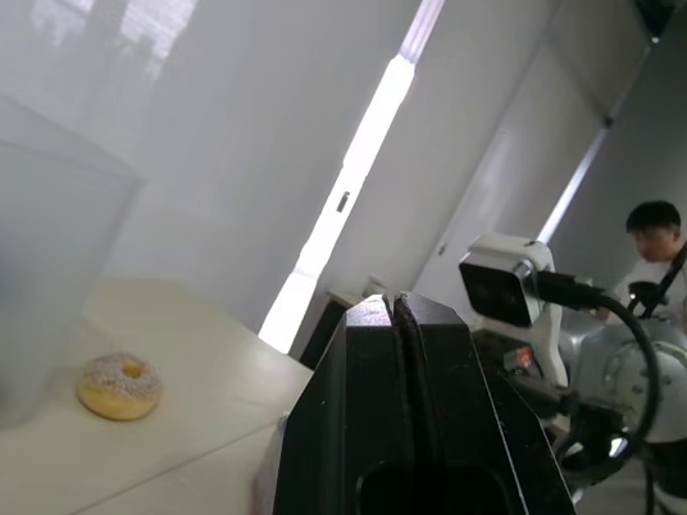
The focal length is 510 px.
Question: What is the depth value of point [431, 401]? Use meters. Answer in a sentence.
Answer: Seen from the camera, point [431, 401] lies at a depth of 0.062 meters.

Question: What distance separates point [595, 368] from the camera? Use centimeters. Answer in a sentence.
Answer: In this image, the depth of point [595, 368] is roughly 31.1 centimeters.

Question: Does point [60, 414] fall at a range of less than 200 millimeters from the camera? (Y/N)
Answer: N

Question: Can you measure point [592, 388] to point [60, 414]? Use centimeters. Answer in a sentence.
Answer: A straight line from point [592, 388] to point [60, 414] would be 42.5 centimeters long.

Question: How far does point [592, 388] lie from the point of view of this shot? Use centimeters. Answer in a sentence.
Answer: Point [592, 388] is at a depth of 31.0 centimeters.

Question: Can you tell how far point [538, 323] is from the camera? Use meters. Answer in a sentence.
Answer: Point [538, 323] appears at a camera distance of 0.281 meters.

